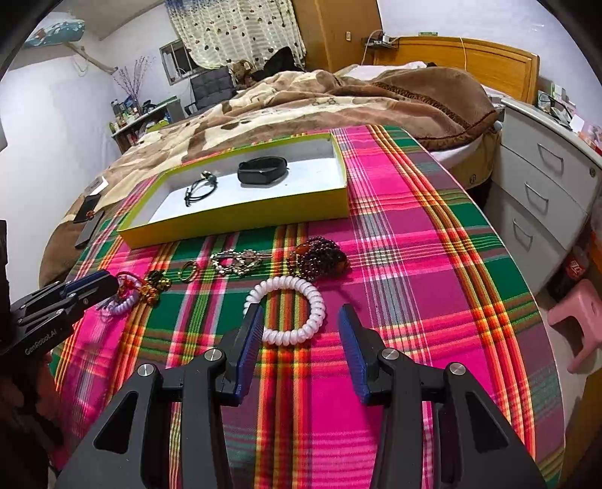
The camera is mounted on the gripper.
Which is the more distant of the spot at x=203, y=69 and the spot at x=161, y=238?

The spot at x=203, y=69 is deeper.

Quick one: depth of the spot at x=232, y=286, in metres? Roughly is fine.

0.18 m.

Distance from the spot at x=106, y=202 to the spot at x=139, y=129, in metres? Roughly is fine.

Looks like 1.98 m.

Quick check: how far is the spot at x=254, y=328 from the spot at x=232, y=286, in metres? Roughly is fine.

I'd say 0.09 m.

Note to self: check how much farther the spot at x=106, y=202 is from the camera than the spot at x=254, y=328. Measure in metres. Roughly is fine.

The spot at x=106, y=202 sits 0.48 m further back.

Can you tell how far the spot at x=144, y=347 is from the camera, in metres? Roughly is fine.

It's about 0.15 m away.

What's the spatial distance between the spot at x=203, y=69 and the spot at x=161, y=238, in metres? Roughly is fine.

I'd say 2.64 m.

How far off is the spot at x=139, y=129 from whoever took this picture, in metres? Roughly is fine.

It's roughly 1.79 m from the lens.

